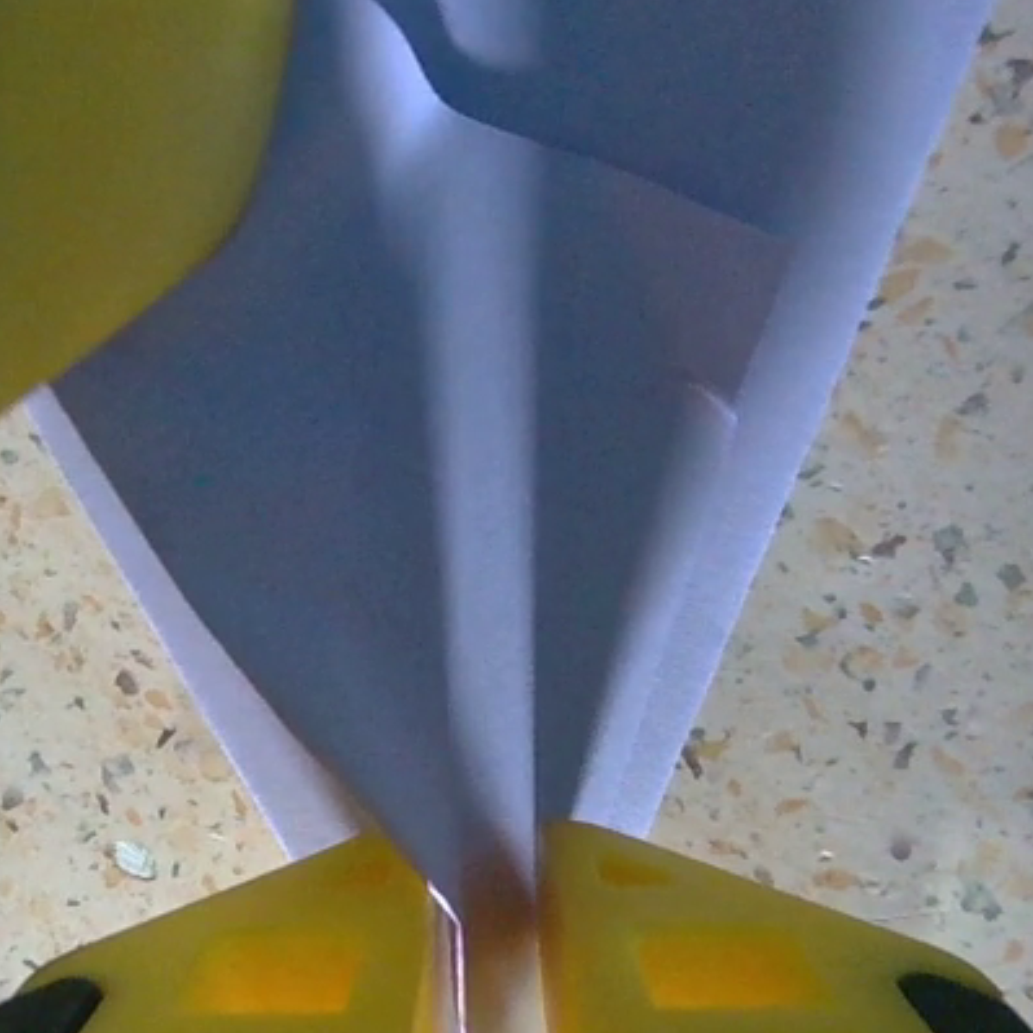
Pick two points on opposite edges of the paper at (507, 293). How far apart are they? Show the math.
Physical size: about 5.4 cm
Edges: (257, 189), (816, 423)
Size in pixels = sqrt((816 - 257)^2 + (423 - 189)^2) = 606 px
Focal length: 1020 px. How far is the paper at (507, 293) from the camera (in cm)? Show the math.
Distance = focal length * physical size / size in pixels = 1020 * 5.4 / 606 = 9.1 cm
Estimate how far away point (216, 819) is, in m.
0.11
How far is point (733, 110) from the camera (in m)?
0.08
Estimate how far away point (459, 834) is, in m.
0.09
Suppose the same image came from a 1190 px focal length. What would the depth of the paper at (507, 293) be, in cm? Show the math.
Distance = focal length * physical size / size in pixels = 1190 * 5.4 / 606 = 10.6 cm
